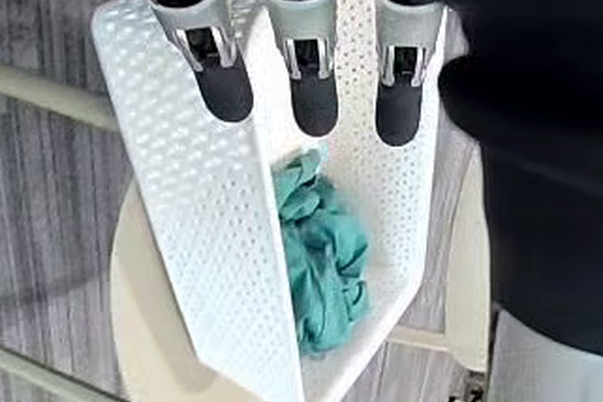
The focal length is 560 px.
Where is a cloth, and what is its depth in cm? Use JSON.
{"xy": [324, 233], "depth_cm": 55.6}
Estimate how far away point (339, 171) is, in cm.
61.1
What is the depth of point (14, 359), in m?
0.659
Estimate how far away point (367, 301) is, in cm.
61.8
